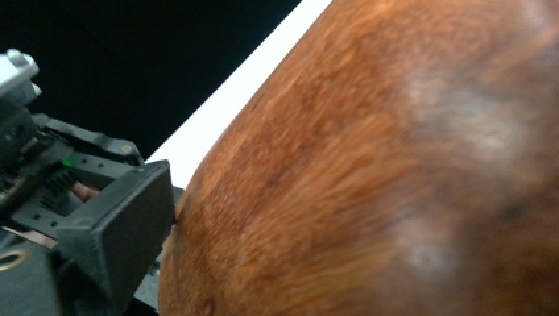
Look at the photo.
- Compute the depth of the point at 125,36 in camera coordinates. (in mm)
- It's about 1007 mm away.
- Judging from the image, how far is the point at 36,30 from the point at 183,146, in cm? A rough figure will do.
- 84 cm
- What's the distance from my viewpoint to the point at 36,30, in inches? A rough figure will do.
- Somewhere near 34 in.
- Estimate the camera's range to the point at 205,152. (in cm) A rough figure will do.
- Roughly 40 cm.
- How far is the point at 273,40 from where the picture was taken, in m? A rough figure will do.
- 0.48 m from the camera.
